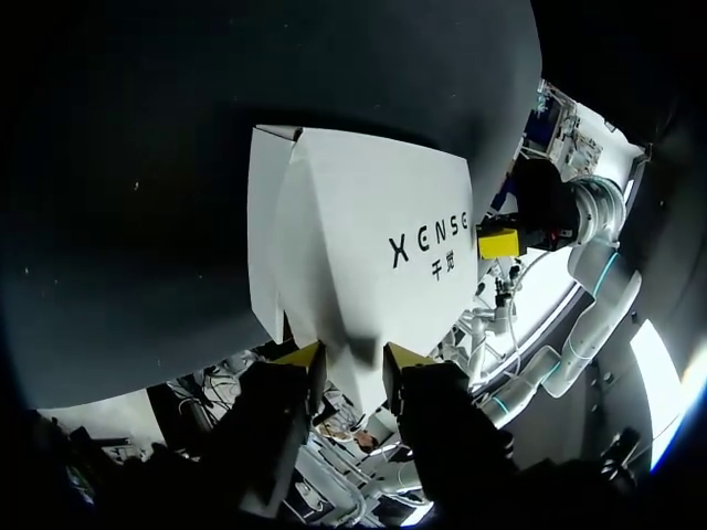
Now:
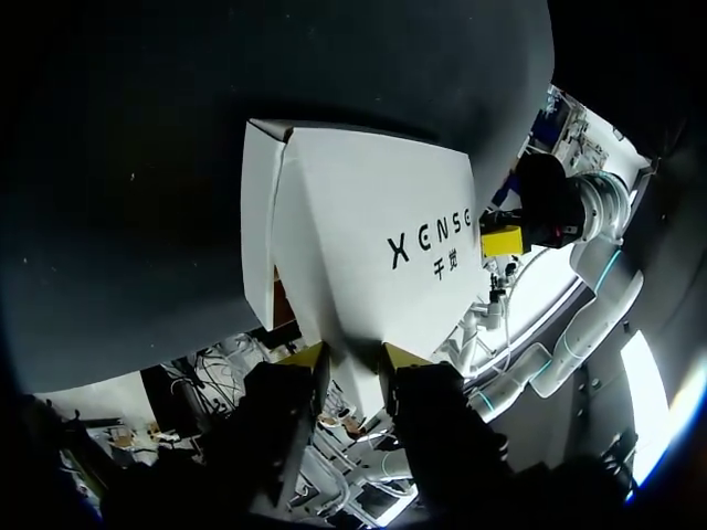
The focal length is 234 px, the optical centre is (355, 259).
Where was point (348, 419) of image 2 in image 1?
[360, 432]
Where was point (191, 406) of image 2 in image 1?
[200, 426]
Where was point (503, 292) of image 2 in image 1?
[508, 295]
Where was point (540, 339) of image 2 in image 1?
[548, 342]
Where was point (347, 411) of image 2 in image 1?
[358, 425]
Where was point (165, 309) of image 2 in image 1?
[170, 325]
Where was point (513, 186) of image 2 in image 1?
[510, 189]
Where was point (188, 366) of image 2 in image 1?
[195, 385]
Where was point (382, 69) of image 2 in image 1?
[379, 76]
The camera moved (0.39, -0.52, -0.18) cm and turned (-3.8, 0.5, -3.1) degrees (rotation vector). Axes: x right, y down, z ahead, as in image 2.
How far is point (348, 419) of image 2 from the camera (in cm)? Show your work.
Match in image 1: (360, 432)
Lens distortion: too large to triangulate
Depth by eye: about 208.6 cm
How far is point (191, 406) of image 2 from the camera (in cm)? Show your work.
Match in image 1: (200, 426)
Lens distortion: too large to triangulate
Depth by eye: about 86.5 cm
